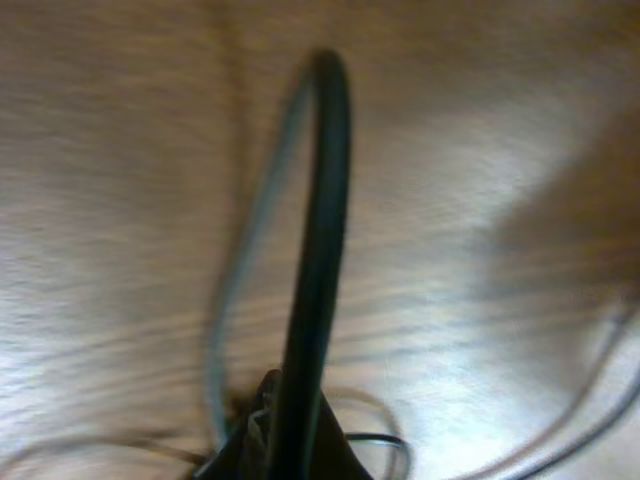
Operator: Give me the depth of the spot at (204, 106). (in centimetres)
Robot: roughly 10.4cm
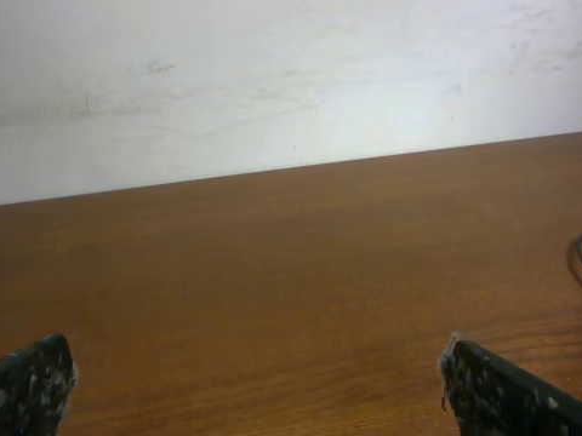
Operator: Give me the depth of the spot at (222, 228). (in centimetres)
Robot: roughly 48.9cm
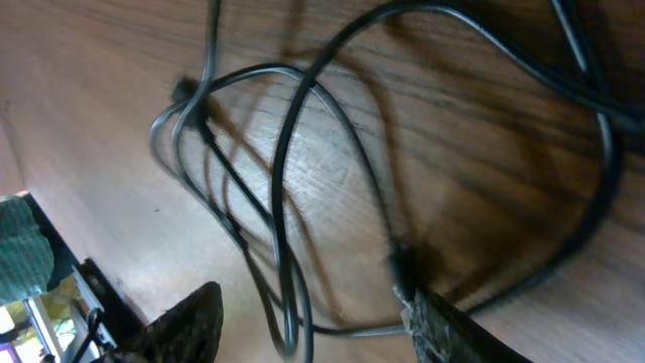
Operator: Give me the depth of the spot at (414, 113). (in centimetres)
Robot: roughly 9.1cm
